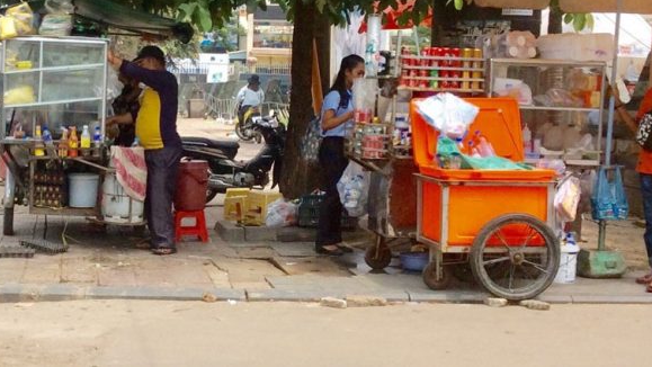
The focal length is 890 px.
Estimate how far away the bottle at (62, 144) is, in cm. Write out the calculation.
Opposite edges: (62, 126), (62, 157)
Actual size ≈ 27.6 cm
Size in the image = 157 − 126 = 31 px
Depth = focal length × actual size ÷ size in the image = 890 × 27.6 ÷ 31 = 792.4 cm
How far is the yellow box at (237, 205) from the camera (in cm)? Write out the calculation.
Opposite edges: (238, 188), (229, 221)
Actual size ≈ 38.2 cm
Size in the image = √((238 − 229)² + (221 − 188)²) = 34 px
Depth = focal length × actual size ÷ size in the image = 890 × 38.2 ÷ 34 = 999.9 cm
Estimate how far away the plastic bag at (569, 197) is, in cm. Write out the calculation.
Opposite edges: (572, 175), (562, 221)
Actual size ≈ 38.0 cm
Size in the image = √((572 − 562)² + (221 − 175)²) = 47 px
Depth = focal length × actual size ÷ size in the image = 890 × 38.0 ÷ 47 = 719.6 cm
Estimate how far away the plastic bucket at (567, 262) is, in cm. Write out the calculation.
Opposite edges: (571, 243), (564, 283)
Actual size ≈ 33.6 cm
Size in the image = √((571 − 564)² + (283 − 243)²) = 41 px
Depth = focal length × actual size ÷ size in the image = 890 × 33.6 ÷ 41 = 729.4 cm
